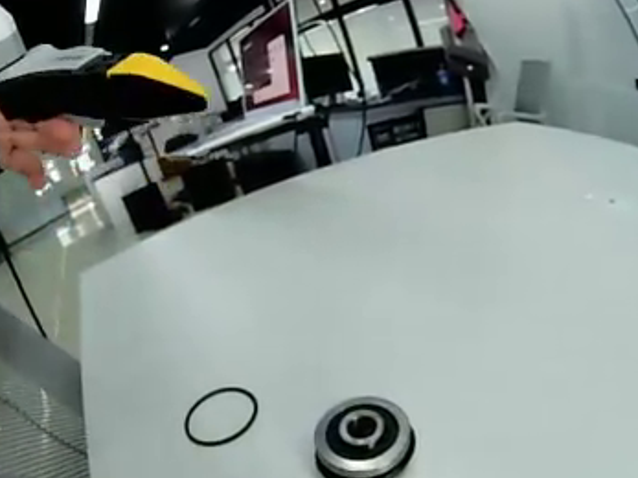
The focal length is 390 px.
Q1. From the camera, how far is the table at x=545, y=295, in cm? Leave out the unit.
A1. 24.4

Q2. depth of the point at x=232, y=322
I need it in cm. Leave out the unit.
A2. 28.4

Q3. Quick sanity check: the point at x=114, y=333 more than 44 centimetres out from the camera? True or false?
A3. False.

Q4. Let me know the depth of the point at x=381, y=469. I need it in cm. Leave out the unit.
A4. 13.1

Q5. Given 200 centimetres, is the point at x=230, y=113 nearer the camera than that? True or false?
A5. False.

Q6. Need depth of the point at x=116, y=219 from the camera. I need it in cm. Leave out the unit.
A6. 338.9

